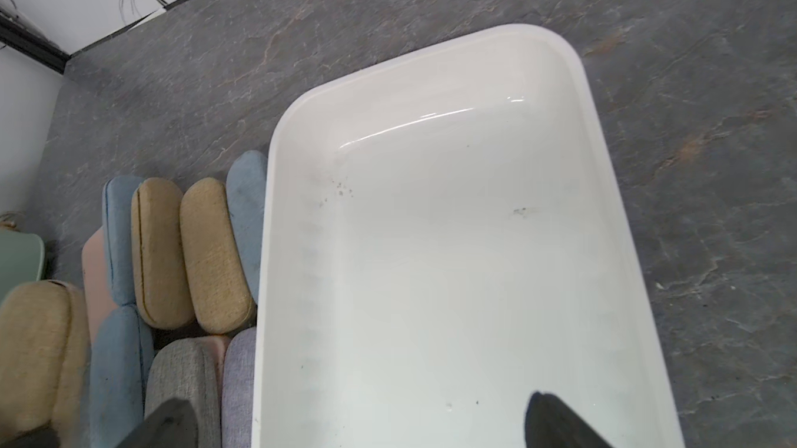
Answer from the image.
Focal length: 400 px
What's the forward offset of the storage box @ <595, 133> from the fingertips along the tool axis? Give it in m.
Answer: 0.166 meters.
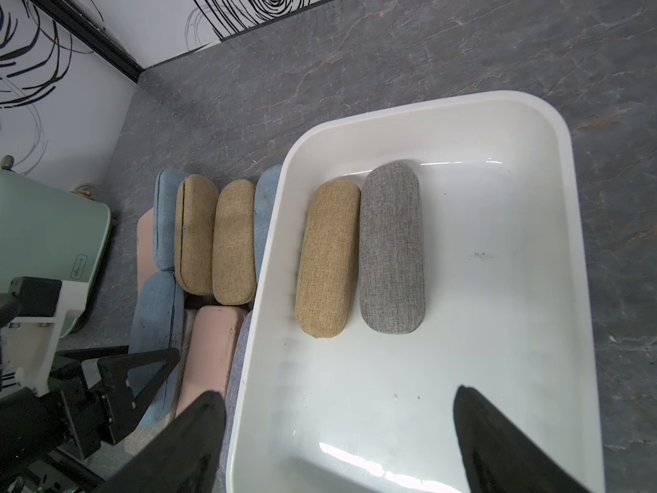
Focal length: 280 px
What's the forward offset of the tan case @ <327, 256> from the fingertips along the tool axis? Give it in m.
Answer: 0.183 meters.
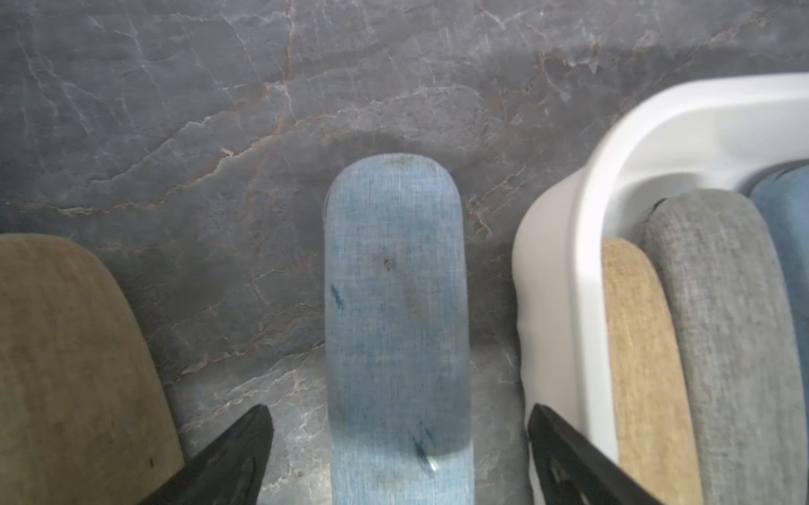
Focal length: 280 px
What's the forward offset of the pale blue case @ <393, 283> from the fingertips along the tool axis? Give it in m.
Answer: 0.031 meters.
